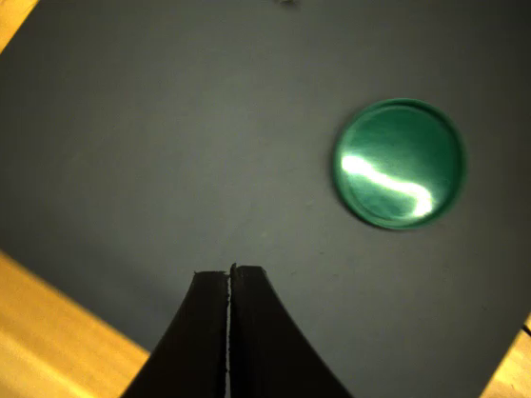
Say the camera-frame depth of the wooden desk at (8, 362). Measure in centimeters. 32.9 cm
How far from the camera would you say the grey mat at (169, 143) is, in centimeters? 33.9 cm
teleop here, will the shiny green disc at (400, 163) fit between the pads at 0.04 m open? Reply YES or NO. NO
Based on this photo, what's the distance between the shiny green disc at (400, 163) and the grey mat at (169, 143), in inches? 5.3 in
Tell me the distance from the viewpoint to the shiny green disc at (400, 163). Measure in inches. 13.3 in
